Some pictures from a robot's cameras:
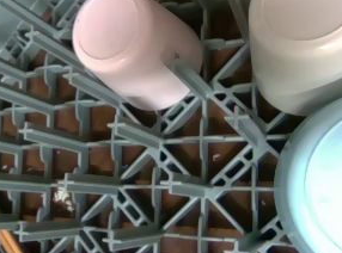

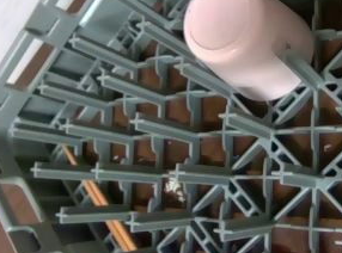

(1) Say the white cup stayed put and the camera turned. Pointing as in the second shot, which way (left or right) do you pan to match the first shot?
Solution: right
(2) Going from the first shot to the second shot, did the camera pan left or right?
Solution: left
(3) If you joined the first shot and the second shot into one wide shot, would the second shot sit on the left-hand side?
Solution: yes
